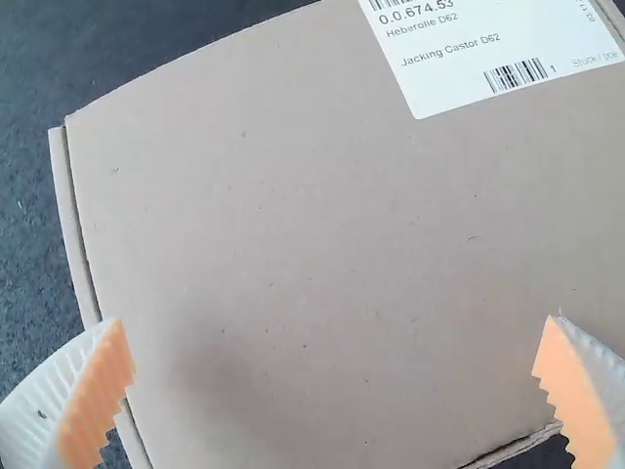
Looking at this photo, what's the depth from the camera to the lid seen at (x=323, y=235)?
About 138 mm.

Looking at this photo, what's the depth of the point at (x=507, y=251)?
About 133 mm.

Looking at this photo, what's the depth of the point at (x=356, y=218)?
About 138 mm.

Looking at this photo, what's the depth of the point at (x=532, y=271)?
About 132 mm.

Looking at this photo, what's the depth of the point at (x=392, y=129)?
About 140 mm.

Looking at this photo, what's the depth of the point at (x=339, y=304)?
About 136 mm.

